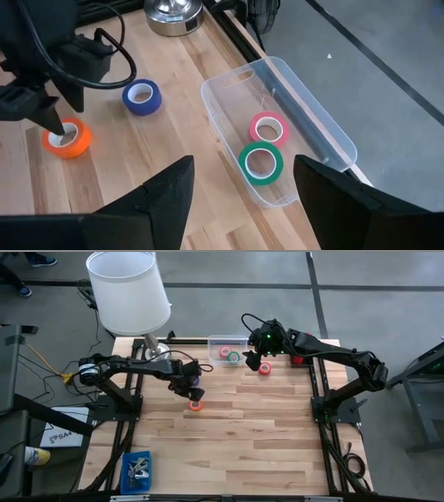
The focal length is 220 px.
pointing line of jaws within 50 mm of the green roll located at (262,161)
1) No
2) Yes
=> 1
Is the closest approach of the TCP's axis to the pink roll located at (269,128) within 50 mm?
1) No
2) Yes
=> 1
tcp to the green roll located at (262,161) along the approach axis, how far
1) 103 mm
2) 195 mm
=> 2
fingertips to the pink roll located at (269,128), forward component along the gripper's axis only?
1) 113 mm
2) 242 mm
=> 2
Measure how far the blue roll located at (142,97) is from the gripper's fingertips.
1) 942 mm
2) 340 mm
3) 566 mm
4) 1568 mm
=> 2
